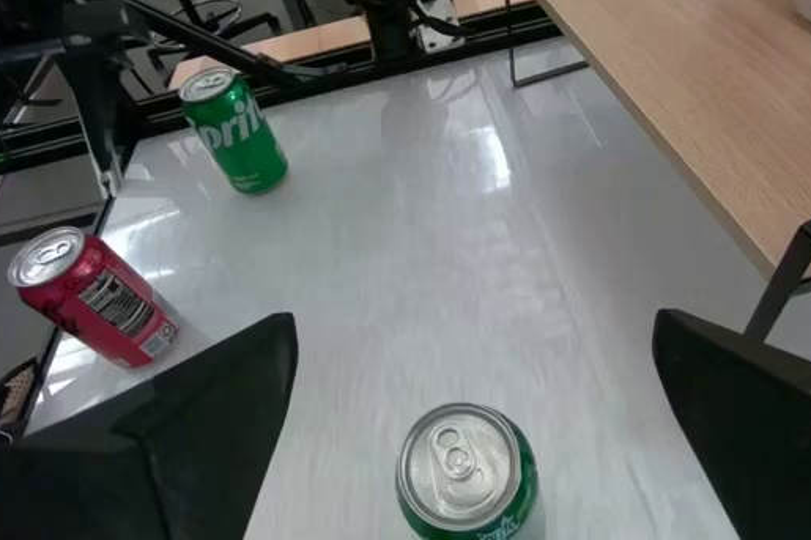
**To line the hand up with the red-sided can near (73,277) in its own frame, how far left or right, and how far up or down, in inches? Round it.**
The alignment correction needed for the red-sided can near (73,277) in the tool frame is 10 inches to the left and 3 inches down.

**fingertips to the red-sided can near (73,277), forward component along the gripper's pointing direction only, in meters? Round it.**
The gripper's remaining advance to be level with the red-sided can near (73,277) is 0.24 meters.

